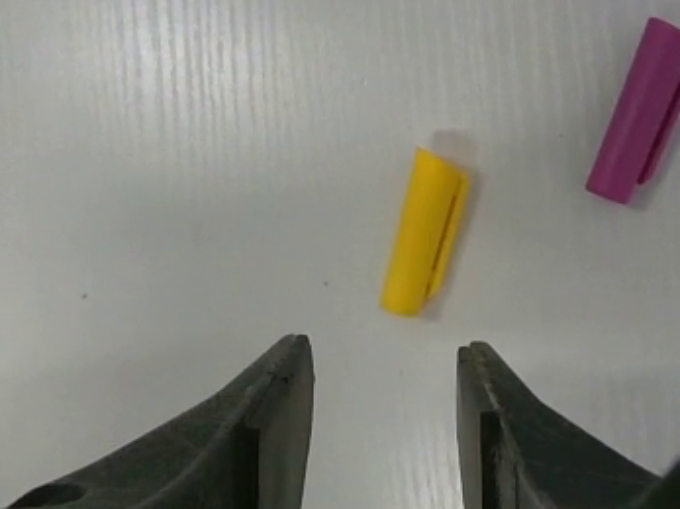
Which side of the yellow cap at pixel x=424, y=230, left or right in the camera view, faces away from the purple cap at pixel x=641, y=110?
Left
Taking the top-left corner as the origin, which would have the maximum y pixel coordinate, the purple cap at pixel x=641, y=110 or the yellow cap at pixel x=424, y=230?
The yellow cap
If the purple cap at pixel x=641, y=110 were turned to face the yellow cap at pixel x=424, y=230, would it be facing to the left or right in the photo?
Left
